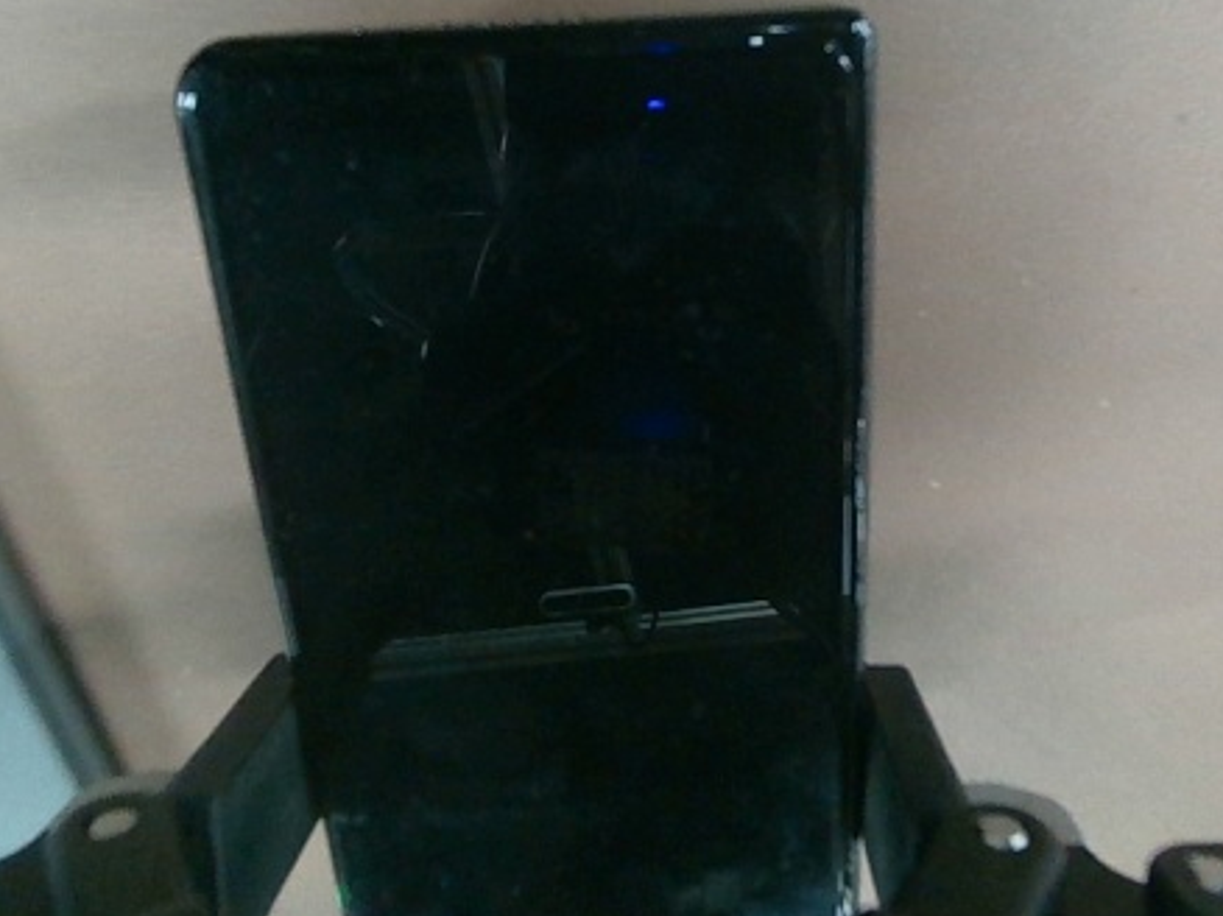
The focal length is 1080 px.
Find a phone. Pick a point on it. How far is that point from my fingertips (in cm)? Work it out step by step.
Where the fingertips would meet: pixel (600, 702), depth ≈ 16.4 cm
Phone: pixel (537, 269), depth ≈ 11.1 cm
Forward = object depth - fingertip depth = 11.1 - 16.4 = -5.3 cm
Right of the fingertips ≈ -0.3 cm
Down from the fingertips ≈ -6.4 cm
Straight-line distance = √(forward² + right² + down²) = √((-5.3)² + (-0.3)² + (-6.4)²) = 8.3 cm
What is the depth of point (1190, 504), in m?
0.17
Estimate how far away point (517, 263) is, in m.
0.11
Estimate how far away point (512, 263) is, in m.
0.11
